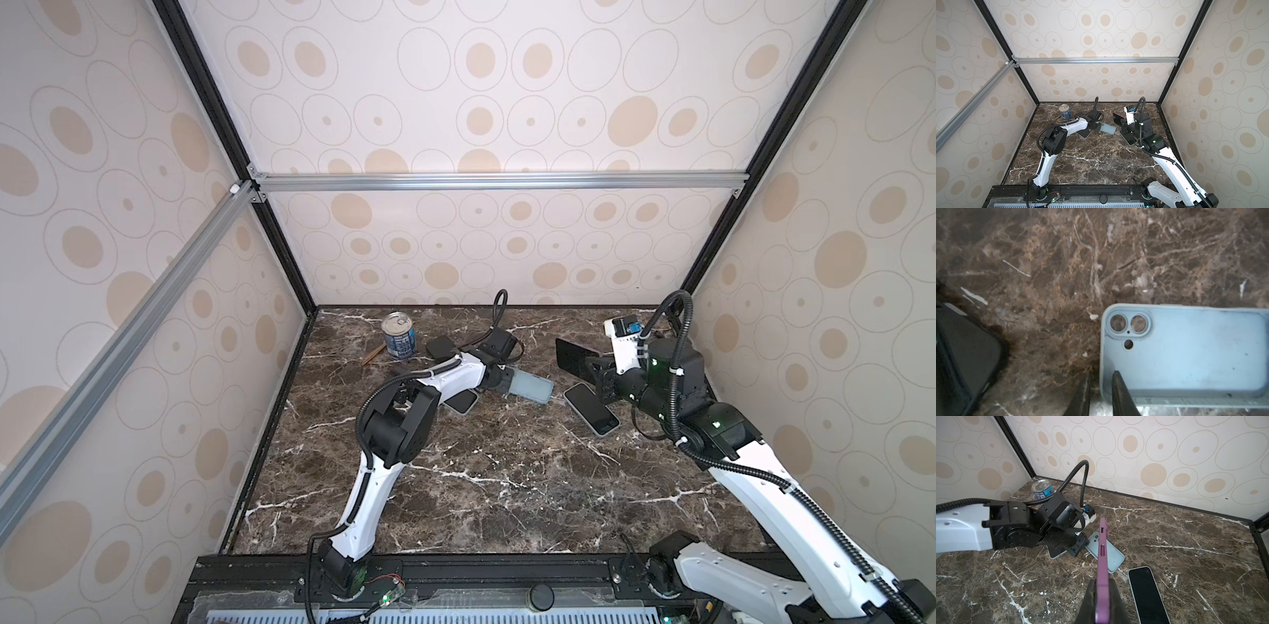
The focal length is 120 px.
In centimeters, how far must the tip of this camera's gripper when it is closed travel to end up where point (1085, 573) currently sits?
32.0

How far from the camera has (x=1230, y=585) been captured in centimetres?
32.9

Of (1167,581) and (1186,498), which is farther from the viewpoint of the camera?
(1186,498)

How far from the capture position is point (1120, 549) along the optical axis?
1.385 ft

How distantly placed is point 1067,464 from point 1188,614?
2.477 ft

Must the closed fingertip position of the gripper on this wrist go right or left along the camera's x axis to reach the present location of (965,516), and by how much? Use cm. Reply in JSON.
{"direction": "left", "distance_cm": 19.9}

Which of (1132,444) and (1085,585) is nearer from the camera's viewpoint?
(1085,585)

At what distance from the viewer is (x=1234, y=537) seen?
1.343ft

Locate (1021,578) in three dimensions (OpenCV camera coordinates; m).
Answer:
(-0.275, 0.191, 0.394)

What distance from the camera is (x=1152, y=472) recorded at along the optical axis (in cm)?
50.0

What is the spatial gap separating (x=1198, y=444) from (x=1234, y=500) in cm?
25.7

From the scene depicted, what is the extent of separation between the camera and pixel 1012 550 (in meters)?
0.463

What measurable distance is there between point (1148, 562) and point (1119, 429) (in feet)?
1.505

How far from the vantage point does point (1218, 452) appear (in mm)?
367

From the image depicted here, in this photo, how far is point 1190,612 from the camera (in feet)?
0.999

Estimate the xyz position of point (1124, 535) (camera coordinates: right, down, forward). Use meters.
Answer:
(0.083, 0.061, 0.455)

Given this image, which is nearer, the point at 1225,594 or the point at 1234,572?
the point at 1225,594

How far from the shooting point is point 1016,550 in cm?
46.1

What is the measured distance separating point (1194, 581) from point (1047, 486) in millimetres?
620

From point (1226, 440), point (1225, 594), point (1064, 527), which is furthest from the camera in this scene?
point (1226, 440)

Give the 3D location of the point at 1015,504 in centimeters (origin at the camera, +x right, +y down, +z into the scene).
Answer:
(-17.2, -2.8, 22.9)

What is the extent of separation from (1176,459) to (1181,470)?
47mm

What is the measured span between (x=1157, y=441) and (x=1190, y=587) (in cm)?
45.2

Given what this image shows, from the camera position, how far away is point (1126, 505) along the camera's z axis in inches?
21.53

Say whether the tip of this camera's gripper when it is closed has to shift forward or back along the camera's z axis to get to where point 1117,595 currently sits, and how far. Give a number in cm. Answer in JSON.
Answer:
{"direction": "back", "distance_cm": 2.0}

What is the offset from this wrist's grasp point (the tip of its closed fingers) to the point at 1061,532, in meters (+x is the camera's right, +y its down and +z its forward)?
(-0.100, -0.020, 0.192)

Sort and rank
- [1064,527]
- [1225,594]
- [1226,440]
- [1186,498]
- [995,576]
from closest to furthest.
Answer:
1. [1064,527]
2. [1225,594]
3. [1226,440]
4. [995,576]
5. [1186,498]
